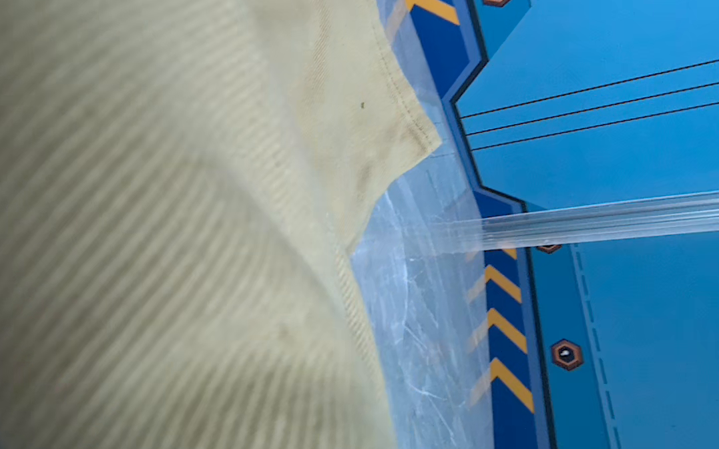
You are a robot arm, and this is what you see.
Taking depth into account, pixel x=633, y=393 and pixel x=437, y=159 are 427 millimetres apart.
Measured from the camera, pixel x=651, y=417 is 688 millimetres away.
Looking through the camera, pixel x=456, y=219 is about 650 millimetres away.
